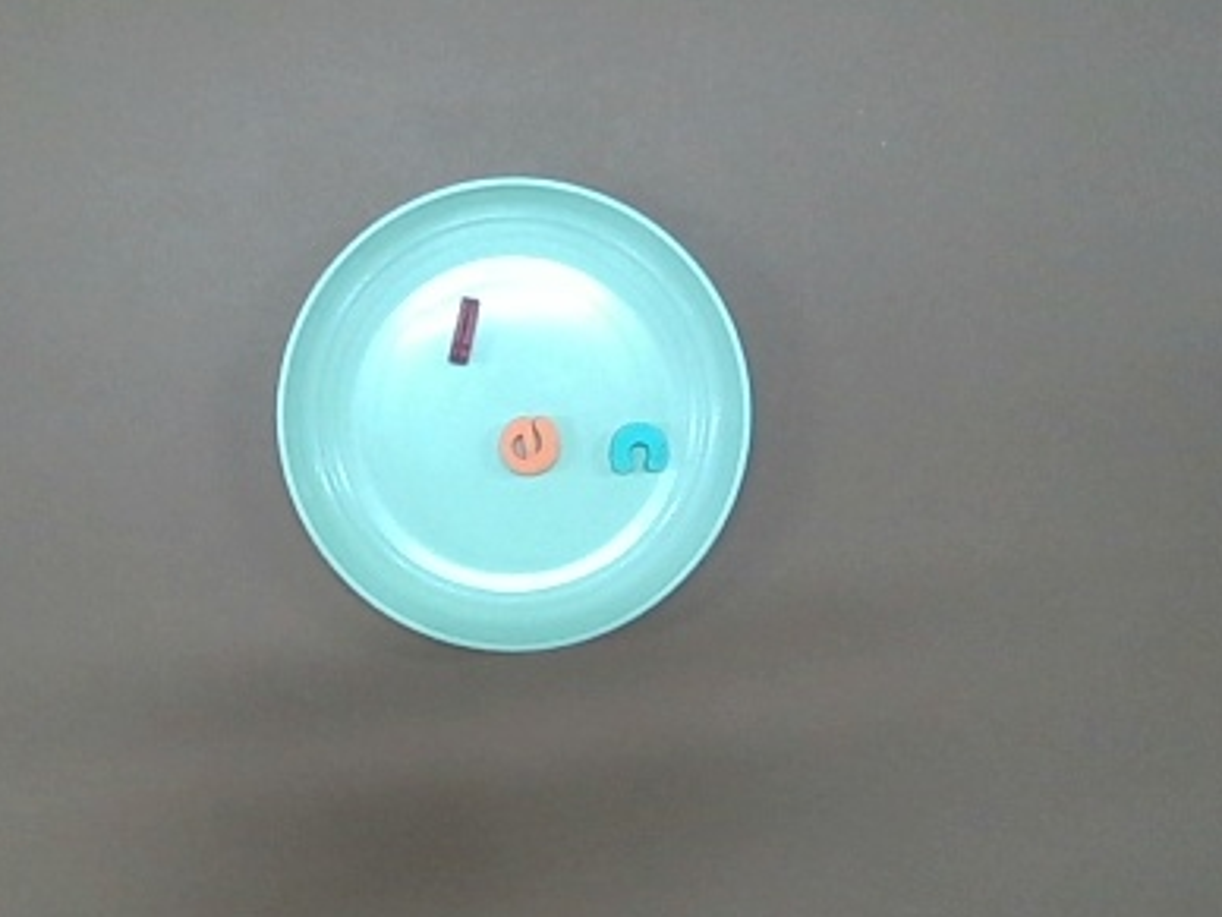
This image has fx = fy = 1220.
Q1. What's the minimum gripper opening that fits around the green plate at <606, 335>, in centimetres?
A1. 19.5 cm

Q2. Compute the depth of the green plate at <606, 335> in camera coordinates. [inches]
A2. 20.6 in

